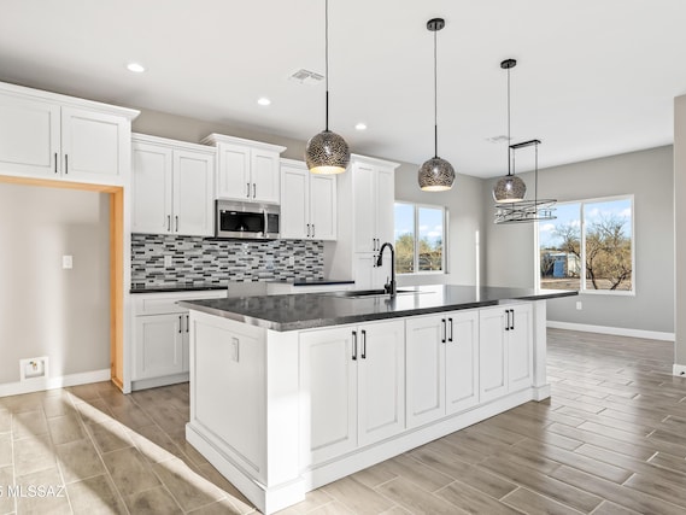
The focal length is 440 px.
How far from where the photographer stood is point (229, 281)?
513cm

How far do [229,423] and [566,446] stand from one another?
2.03 m

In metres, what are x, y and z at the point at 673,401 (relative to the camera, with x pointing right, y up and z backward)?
(2.71, -1.18, -3.55)

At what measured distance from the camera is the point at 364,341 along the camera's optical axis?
7.79 feet

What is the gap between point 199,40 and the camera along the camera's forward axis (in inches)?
126

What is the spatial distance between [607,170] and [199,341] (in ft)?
22.1

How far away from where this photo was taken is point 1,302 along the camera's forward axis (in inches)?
149

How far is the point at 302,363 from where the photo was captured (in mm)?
2140

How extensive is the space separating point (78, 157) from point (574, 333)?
7007 millimetres

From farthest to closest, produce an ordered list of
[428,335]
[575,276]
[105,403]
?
[575,276], [105,403], [428,335]

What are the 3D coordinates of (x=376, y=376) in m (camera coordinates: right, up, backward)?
(0.19, -0.67, -2.44)

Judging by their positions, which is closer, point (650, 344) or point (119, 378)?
point (119, 378)

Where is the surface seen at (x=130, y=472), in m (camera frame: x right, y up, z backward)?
(-1.15, -1.17, -2.37)

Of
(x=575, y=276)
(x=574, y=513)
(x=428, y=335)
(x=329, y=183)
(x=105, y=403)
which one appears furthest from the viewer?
(x=575, y=276)

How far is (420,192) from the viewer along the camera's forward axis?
735 centimetres

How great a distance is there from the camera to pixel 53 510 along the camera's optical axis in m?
2.03

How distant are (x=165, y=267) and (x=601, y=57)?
448 centimetres

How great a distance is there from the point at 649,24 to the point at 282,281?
410 cm

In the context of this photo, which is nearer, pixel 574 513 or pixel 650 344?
pixel 574 513

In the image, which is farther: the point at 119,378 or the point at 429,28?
the point at 119,378

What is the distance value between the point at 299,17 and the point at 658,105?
156 inches

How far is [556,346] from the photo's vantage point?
5816 millimetres

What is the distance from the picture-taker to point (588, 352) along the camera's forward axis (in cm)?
542
